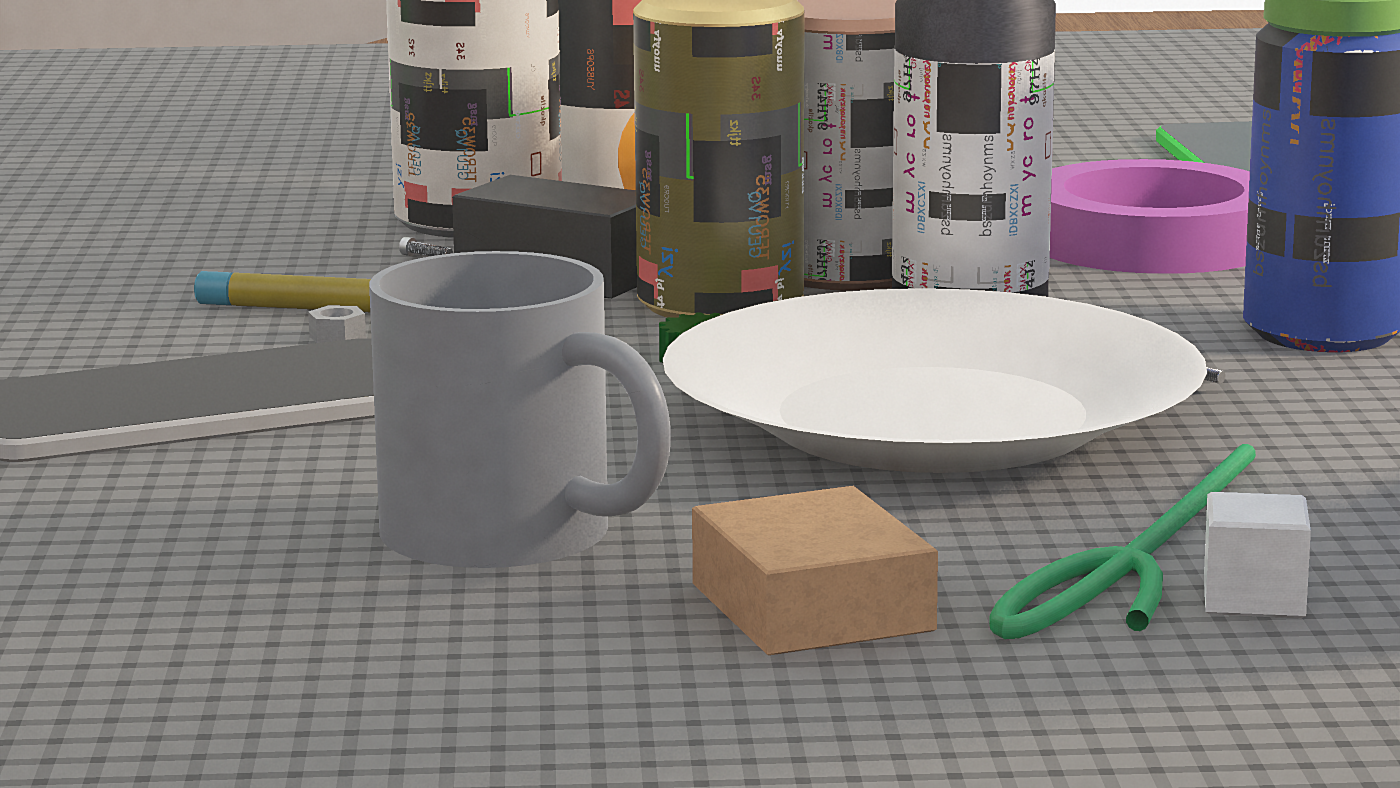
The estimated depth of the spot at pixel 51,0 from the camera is 4747 millimetres.
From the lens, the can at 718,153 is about 1163 millimetres away.
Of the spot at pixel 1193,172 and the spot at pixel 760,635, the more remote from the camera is the spot at pixel 1193,172.
